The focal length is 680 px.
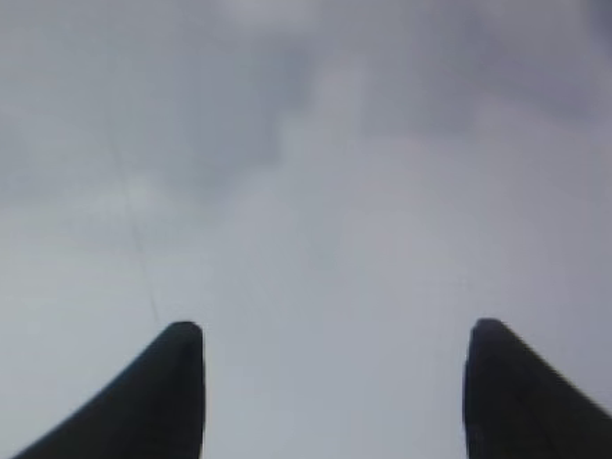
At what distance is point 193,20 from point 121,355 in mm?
105

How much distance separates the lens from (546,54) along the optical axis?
20.4 centimetres

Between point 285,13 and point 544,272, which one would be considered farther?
point 544,272

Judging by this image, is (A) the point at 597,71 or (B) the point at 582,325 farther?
(B) the point at 582,325

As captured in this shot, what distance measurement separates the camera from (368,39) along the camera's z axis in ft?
0.65

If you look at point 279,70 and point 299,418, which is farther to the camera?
point 299,418

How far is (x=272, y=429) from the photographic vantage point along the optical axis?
228 millimetres

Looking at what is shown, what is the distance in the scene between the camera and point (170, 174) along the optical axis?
0.671 ft

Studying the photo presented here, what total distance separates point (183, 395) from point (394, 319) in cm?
12.5

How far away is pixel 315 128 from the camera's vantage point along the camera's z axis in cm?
20.4

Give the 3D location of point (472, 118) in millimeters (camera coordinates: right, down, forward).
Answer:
(51, -34, 207)

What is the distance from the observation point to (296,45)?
198 mm

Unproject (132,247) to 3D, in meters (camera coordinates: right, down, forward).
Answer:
(-0.052, 0.005, 0.209)

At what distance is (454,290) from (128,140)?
0.11 meters

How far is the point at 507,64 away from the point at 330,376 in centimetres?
11.3

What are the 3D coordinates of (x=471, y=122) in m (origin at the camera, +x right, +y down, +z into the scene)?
(0.051, -0.033, 0.207)

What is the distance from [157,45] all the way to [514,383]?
5.63 inches

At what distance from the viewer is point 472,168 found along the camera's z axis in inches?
8.31

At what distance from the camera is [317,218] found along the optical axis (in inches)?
8.32

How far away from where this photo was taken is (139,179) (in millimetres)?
204

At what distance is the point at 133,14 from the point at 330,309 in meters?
0.11
